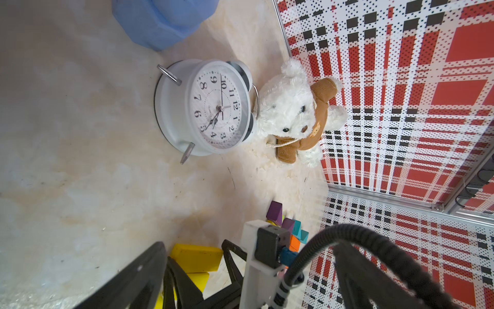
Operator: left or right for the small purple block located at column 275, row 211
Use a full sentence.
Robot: For the small purple block located at column 275, row 211, it's right.
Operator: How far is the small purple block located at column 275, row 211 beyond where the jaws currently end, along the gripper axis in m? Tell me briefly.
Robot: Looks like 0.247 m.
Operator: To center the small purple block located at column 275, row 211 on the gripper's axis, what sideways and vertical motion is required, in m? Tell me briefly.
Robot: Go 0.062 m to the right and 0.215 m down.
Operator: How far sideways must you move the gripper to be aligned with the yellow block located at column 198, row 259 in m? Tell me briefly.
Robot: Around 0.072 m to the left.
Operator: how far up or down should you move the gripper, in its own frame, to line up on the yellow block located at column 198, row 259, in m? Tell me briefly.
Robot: Move the gripper 0.146 m down.
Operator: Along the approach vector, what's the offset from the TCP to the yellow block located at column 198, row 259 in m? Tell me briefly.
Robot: 0.092 m more.
